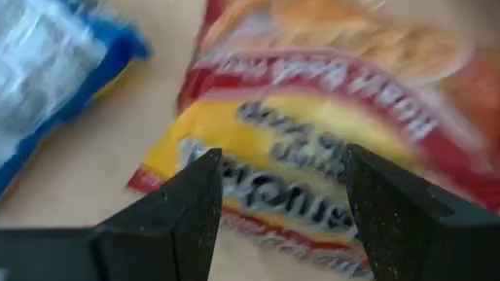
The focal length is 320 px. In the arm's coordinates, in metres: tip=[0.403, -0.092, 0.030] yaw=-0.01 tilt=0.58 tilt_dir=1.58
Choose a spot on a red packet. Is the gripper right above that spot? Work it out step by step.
Red packet: pixel (332, 122)
Going straight down, the gripper lands at: (283, 166)
Offset right in the picture ≈ 0.018 m
Offset up in the picture ≈ 0.015 m
Picture right, in the arm's axes = (cos(yaw), sin(yaw)) = (cos(-0.01), sin(-0.01)) = (1.000, -0.010)
Picture up, in the arm's axes = (-sin(yaw), cos(yaw)) = (0.010, 1.000)
Move = offset right · picture right + offset up · picture up = 0.018 · (1.000, -0.010) + 0.015 · (0.010, 1.000) = (0.018, 0.015) m
New position = tip + move = (0.403, -0.092) + (0.018, 0.015) = (0.421, -0.077) m
Length of the move = √(0.018² + 0.015²) = 0.023 m
Lined up (within 0.02 m)? 0.023 ≥ 0.02, so no
